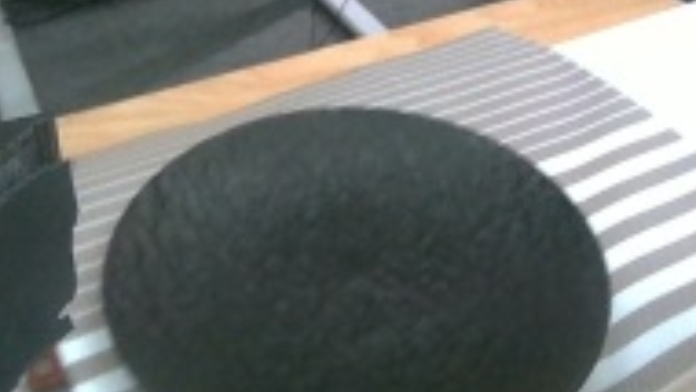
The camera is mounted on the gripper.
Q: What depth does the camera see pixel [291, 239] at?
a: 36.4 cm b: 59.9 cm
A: a
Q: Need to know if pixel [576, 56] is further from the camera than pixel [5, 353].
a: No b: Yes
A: b
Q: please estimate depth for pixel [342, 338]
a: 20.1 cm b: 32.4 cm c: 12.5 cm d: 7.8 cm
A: b
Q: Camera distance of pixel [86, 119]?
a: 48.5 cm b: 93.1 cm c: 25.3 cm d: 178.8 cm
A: a
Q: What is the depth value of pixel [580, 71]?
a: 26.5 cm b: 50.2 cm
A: b
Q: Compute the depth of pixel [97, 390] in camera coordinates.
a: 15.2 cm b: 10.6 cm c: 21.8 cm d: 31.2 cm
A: d
